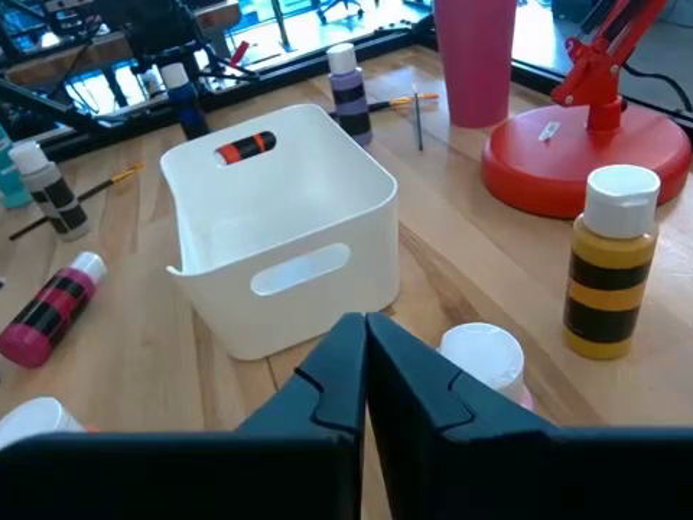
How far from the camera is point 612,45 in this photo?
33.2 cm

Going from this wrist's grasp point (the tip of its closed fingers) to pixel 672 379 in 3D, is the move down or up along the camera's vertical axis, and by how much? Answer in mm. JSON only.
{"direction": "down", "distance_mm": 41}

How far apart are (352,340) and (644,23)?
0.363 m

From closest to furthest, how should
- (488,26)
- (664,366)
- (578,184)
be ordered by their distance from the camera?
1. (664,366)
2. (578,184)
3. (488,26)

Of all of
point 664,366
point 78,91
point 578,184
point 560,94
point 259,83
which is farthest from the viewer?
point 78,91

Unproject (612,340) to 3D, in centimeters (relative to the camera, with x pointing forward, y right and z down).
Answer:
(24.0, 13.3, 4.0)

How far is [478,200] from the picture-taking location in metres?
0.383

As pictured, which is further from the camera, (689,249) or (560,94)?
(560,94)

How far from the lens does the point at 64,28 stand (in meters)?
1.588

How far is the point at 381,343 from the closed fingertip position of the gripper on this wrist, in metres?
0.021

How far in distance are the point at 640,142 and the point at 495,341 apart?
0.288 m

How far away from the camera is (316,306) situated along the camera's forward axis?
28.3cm

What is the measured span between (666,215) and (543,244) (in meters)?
0.084

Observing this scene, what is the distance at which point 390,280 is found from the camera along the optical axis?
29.5cm

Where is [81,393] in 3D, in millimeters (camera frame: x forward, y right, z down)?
(301, -174, 88)

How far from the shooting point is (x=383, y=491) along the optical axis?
0.717 ft

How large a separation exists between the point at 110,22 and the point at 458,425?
561 mm

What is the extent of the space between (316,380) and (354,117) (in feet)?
1.445

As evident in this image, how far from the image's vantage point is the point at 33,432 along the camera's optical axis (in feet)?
0.512

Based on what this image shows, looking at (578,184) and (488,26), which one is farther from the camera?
(488,26)

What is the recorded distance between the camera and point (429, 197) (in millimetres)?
400

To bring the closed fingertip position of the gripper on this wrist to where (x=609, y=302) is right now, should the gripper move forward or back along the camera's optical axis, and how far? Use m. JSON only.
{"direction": "forward", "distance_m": 0.114}

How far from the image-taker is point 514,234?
0.341 metres

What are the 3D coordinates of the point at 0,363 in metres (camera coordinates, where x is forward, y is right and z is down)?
(0.341, -0.260, 0.078)

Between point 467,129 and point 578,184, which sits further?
point 467,129

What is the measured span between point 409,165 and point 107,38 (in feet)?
4.842

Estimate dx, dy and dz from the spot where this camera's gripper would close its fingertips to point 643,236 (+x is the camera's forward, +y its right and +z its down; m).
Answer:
(0.093, 0.120, -0.028)
